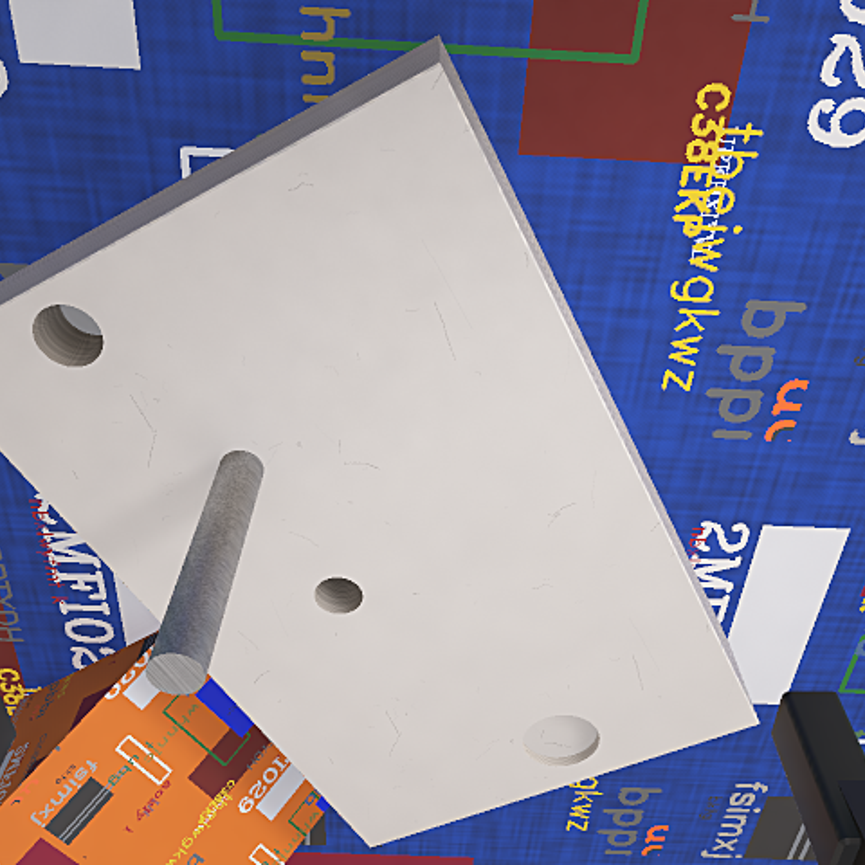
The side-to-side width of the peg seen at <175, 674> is 0.011 meters.
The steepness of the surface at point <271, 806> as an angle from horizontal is 43 deg.
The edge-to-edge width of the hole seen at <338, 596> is 0.014 meters.
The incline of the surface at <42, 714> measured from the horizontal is 90 deg.
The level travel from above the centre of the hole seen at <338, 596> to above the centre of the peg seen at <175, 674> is 0.049 meters.
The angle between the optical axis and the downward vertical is 32 deg.
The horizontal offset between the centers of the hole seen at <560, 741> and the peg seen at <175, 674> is 0.138 meters.
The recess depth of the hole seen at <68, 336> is 0.017 meters.
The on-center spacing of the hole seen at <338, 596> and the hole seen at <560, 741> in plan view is 0.091 meters.
